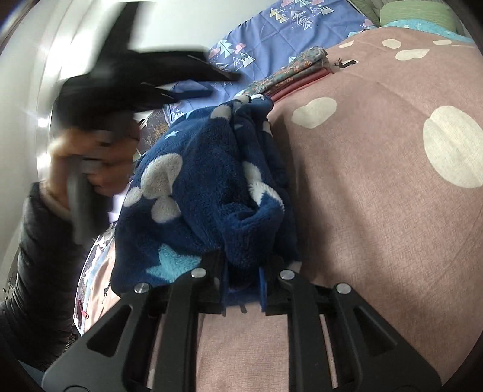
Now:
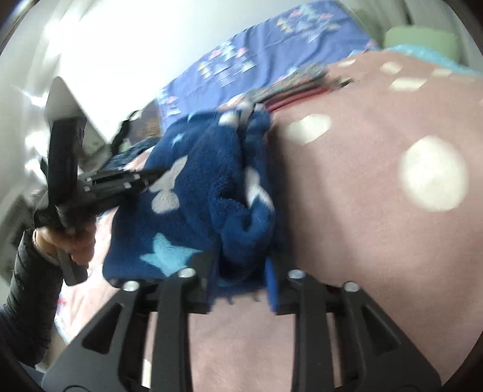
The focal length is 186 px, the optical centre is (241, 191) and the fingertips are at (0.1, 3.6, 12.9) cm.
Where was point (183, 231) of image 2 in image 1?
[189, 240]
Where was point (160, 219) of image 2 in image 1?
[162, 228]
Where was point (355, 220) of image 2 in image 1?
[374, 209]
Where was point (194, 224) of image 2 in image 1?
[200, 233]
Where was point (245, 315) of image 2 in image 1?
[259, 324]
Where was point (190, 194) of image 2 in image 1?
[191, 201]
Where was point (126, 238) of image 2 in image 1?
[130, 252]
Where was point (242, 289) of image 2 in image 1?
[253, 297]
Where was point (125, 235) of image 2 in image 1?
[129, 249]
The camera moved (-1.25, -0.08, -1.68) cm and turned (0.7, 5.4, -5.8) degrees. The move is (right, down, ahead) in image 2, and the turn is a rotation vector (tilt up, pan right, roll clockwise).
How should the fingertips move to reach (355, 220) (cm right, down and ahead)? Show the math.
Same point in image 1: (374, 209)
Lens distortion: too large to triangulate
Depth by eye ~ 12.8 cm
Right of the camera ~ 9.1 cm
Down from the camera ~ 2.3 cm
From the fingertips = (right, down, depth) - fingertips = (9.1, 2.3, 12.8) - (0.1, 3.6, 12.9) = (9.0, -1.3, -0.1) cm
Would the fingertips close on that exact spot? no
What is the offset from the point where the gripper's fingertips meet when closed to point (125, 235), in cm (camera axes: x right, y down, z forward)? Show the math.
Same point in image 1: (129, 249)
Lens distortion: too large to triangulate
Depth by eye ~ 15.8 cm
Right of the camera ~ -11.7 cm
Down from the camera ~ 4.5 cm
From the fingertips = (right, down, depth) - fingertips = (-11.7, 4.5, 15.8) - (0.1, 3.6, 12.9) = (-11.8, 0.9, 2.9) cm
Would the fingertips close on that exact spot? no
